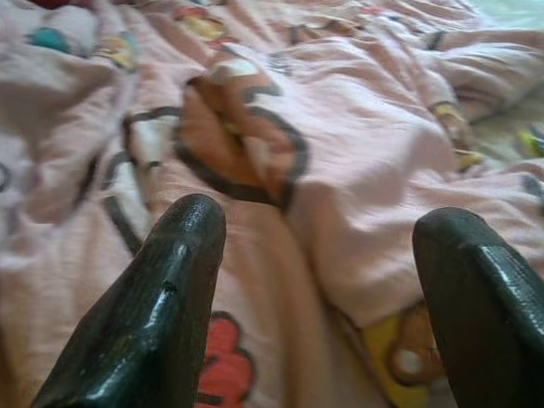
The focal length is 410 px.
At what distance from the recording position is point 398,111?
295 millimetres

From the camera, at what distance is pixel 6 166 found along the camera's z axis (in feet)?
0.786

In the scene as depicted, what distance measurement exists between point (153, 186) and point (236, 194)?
5.5cm

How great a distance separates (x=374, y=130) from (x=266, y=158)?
0.082m

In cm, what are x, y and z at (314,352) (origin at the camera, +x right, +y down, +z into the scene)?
(2.0, 6.9, 19.0)

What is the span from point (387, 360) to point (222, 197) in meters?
0.122

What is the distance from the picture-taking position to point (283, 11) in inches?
22.80

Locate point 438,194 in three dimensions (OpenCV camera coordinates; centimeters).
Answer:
(9.7, -0.6, 23.3)

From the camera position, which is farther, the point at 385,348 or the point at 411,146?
the point at 411,146

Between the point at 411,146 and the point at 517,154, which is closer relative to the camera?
the point at 411,146

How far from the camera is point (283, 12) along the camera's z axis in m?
0.575

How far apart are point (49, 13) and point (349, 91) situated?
284mm

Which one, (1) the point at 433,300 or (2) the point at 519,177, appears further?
(2) the point at 519,177

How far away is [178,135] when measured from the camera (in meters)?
0.271

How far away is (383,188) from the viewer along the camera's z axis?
218 mm

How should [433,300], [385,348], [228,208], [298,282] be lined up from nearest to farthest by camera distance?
[433,300]
[385,348]
[298,282]
[228,208]

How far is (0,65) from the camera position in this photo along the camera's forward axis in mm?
264

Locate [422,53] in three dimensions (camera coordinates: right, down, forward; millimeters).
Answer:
(141, -141, 373)

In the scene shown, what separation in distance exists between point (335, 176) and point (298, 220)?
0.098 ft

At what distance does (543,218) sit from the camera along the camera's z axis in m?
0.217

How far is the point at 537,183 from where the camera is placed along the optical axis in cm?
24.6

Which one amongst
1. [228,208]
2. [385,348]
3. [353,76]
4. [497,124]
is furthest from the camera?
[497,124]

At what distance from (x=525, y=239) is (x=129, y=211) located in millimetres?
213
